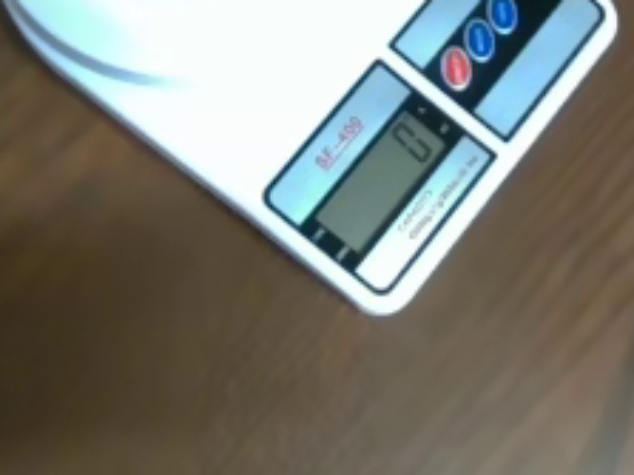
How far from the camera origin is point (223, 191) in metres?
0.323

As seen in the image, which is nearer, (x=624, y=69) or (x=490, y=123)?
(x=490, y=123)

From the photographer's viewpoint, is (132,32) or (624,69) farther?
(624,69)

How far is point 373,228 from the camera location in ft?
1.061

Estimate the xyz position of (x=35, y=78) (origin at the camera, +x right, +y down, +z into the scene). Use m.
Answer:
(-0.105, -0.059, 0.359)

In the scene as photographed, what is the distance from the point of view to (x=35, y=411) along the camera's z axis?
32.4 centimetres

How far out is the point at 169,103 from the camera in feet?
1.080

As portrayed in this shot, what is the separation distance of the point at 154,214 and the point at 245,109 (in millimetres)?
52

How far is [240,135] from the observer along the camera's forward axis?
0.327 meters

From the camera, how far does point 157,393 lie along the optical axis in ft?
1.068

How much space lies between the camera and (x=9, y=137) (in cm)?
35.2

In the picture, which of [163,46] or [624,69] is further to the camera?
[624,69]

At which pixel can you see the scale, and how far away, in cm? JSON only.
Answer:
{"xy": [405, 135], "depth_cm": 33.1}

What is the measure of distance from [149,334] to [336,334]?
0.066 m

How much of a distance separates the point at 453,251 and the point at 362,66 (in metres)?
0.074

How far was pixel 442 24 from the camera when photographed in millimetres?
341

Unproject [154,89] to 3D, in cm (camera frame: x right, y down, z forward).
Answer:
(-5.6, -5.1, 33.0)

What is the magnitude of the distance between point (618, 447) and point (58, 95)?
243 millimetres
